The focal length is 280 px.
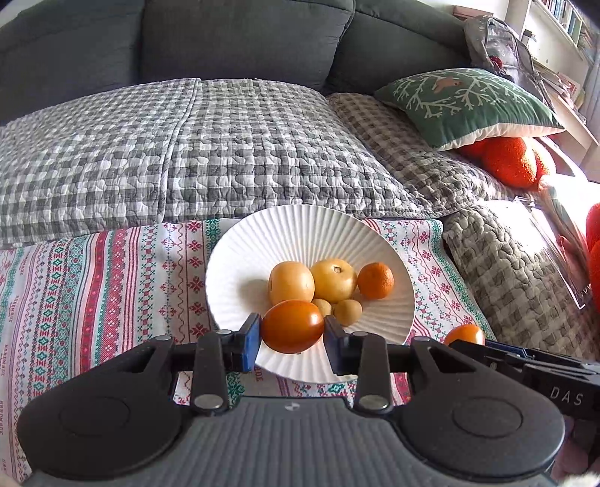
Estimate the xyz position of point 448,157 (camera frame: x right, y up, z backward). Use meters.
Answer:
(0.307, 0.194, -0.459)

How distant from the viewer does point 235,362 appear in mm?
101

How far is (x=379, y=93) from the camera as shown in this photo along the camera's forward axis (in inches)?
25.64

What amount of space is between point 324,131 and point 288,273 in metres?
0.32

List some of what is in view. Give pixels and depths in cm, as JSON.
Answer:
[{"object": "mandarin", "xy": [374, 281], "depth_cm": 26.7}, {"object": "white ribbed plate", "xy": [263, 239], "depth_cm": 31.1}, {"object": "green pillow", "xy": [468, 101], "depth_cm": 39.2}, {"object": "checked quilt", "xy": [186, 149], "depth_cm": 35.6}, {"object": "glossy orange fruit", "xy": [292, 325], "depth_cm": 14.2}]

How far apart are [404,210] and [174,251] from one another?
31.1cm

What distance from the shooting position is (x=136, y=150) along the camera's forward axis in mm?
329

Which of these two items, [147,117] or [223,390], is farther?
[147,117]

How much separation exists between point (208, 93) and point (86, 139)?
0.32 meters

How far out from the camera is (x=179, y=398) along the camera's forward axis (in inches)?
8.18

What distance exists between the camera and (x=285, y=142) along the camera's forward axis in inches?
15.57

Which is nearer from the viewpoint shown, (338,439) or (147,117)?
(338,439)

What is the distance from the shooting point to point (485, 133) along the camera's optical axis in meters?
0.41

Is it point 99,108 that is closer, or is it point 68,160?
point 68,160

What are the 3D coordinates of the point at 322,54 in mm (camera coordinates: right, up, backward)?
(86, 566, -631)

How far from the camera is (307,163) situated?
0.38 meters

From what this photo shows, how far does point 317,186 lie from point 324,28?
57.7 cm

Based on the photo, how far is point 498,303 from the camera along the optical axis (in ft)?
1.02
